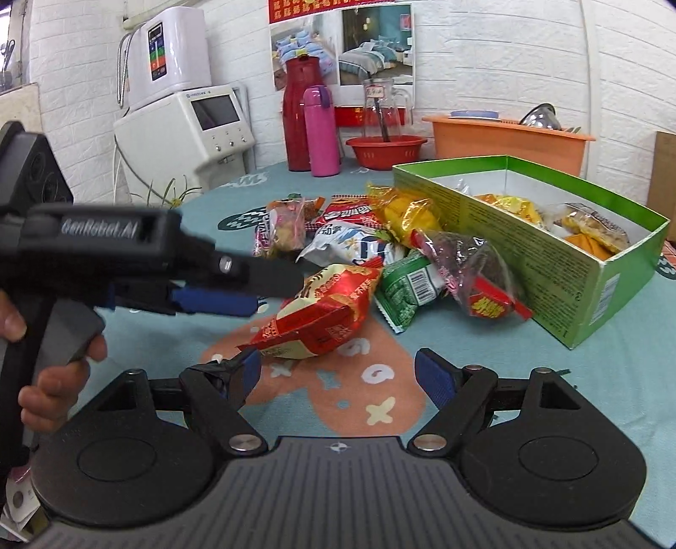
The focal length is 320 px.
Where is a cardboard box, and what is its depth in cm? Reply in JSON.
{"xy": [573, 290], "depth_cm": 16.8}
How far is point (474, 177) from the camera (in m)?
0.420
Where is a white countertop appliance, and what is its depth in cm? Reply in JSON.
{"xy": [191, 138], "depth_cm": 71.3}
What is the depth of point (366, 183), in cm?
58.2
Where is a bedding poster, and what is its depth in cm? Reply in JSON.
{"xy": [358, 44], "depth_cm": 64.4}
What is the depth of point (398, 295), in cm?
22.8
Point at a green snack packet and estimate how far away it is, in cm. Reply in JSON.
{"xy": [412, 283], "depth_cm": 22.6}
